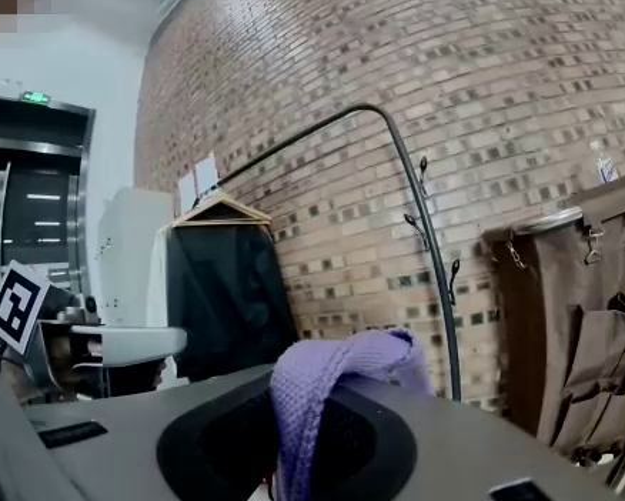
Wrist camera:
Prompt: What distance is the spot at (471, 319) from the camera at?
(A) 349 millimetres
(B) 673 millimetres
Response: B

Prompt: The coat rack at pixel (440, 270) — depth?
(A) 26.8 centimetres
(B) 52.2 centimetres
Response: B

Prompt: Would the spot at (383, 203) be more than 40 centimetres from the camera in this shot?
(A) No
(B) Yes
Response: B

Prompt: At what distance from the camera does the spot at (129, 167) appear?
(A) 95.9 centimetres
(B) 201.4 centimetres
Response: B

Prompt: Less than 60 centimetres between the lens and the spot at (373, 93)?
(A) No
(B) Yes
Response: A

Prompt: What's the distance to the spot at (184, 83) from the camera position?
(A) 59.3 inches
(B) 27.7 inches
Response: A

